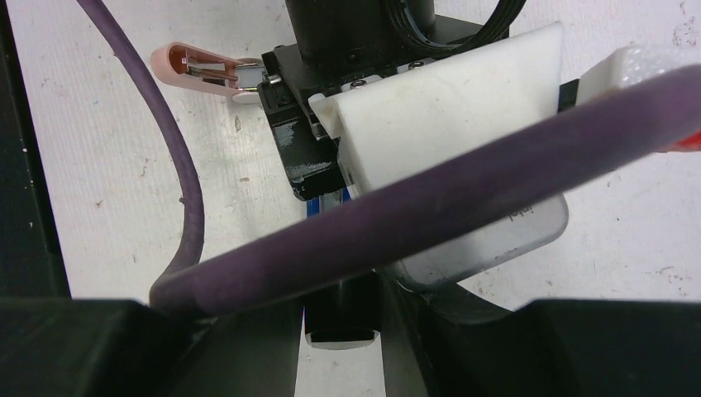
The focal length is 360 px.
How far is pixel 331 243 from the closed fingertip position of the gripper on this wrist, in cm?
9.9

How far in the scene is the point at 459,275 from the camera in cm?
7.5

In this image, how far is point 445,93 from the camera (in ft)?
0.24

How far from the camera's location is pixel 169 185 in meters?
0.27

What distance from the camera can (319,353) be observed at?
0.913 feet

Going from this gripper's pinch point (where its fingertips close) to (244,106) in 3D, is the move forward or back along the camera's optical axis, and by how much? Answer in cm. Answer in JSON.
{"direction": "forward", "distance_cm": 12.0}

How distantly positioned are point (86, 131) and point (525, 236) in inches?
12.40

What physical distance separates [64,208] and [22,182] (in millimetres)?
38

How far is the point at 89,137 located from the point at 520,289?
35.0cm

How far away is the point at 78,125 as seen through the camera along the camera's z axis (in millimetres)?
272

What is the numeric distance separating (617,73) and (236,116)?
24.7 cm

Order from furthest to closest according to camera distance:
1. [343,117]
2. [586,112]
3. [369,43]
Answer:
[369,43] > [343,117] > [586,112]

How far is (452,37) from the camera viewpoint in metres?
0.13

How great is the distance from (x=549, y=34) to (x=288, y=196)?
0.22 metres

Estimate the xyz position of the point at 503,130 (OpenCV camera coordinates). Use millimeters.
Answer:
(32, -14, 73)

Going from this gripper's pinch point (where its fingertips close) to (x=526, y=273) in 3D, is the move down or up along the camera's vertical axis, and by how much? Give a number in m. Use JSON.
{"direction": "down", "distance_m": 0.039}

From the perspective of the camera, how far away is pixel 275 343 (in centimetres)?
8.5

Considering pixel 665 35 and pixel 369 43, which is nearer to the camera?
pixel 369 43

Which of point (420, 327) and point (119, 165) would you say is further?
point (119, 165)

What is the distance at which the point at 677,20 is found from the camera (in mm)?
260

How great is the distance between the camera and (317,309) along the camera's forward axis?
12.2 centimetres

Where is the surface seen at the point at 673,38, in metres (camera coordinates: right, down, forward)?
(0.239, -0.117, 0.261)

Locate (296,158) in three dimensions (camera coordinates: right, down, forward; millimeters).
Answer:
(-20, -15, 136)

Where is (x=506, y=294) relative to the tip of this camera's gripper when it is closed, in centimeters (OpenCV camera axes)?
(12.4, 5.6, 12.4)

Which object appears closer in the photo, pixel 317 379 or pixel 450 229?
pixel 450 229

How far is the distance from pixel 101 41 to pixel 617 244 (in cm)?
42.1

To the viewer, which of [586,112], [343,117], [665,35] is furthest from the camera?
[665,35]
